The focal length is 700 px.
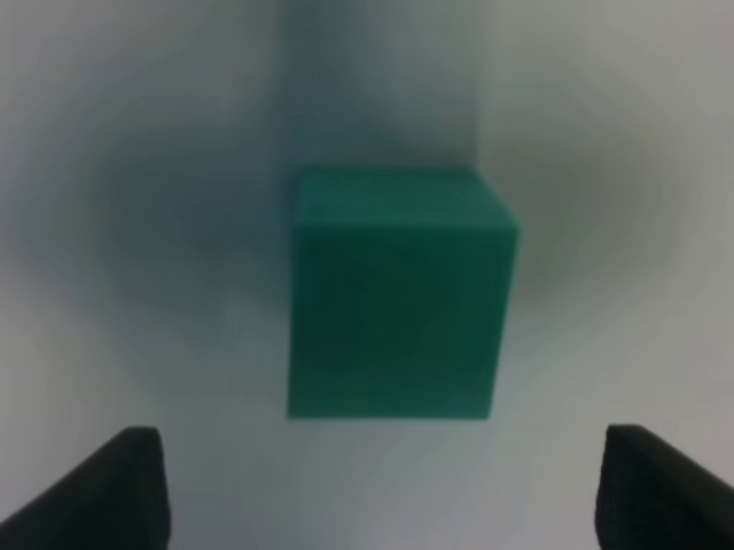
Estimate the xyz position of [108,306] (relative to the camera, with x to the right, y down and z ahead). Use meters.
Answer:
(-0.067, 0.009, 0.184)

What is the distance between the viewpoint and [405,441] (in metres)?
0.204

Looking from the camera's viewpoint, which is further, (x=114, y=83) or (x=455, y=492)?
(x=455, y=492)

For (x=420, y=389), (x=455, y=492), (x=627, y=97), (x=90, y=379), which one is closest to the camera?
(x=420, y=389)

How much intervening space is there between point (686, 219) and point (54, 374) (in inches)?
6.78

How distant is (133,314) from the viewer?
0.185m

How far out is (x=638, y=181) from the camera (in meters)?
0.178

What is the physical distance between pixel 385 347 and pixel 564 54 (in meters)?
0.082

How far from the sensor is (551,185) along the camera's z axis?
0.177m

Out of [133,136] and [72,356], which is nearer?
[133,136]

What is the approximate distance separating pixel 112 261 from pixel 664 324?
148 millimetres

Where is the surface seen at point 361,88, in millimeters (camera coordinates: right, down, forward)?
(-1, -43, 166)

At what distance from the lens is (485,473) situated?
0.210m

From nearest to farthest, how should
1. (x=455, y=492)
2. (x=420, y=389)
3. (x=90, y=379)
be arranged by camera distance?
1. (x=420, y=389)
2. (x=90, y=379)
3. (x=455, y=492)

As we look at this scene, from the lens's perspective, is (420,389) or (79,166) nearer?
(420,389)

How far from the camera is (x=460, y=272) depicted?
0.461ft

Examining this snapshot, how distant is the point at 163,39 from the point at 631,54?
10.9 cm

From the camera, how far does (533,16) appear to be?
16.2cm

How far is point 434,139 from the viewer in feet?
0.561

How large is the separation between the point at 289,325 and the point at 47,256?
0.064m

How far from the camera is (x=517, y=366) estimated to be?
19.6 centimetres

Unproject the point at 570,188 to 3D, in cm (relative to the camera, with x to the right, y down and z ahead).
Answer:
(5.2, -2.1, 17.7)

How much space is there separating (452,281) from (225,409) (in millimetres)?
88
